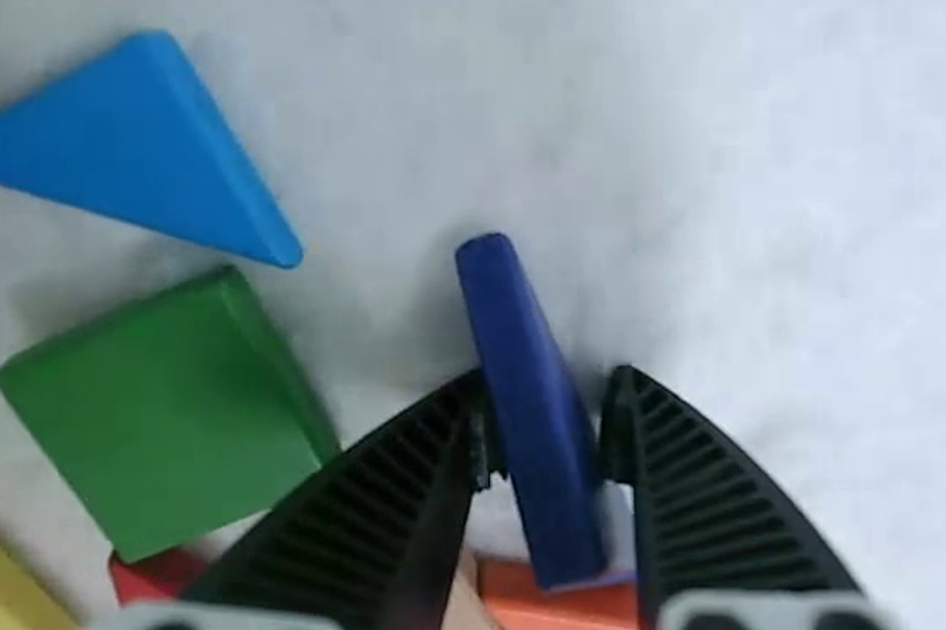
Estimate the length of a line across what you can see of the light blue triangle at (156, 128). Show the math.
Actual size: about 2.3 cm
Opposite edges: (129, 223), (180, 47)
Size in the image = sqrt((180 - 129)^2 + (223 - 47)^2) = 183 px
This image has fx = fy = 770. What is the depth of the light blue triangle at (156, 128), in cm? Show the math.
Distance = focal length * actual size / size in the image = 770 * 2.3 / 183 = 9.7 cm
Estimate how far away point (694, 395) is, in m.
0.124
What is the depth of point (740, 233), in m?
0.115
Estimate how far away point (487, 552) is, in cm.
13.1
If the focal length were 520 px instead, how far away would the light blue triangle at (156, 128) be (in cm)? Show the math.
Distance = focal length * actual size / size in the image = 520 * 2.3 / 183 = 6.5 cm
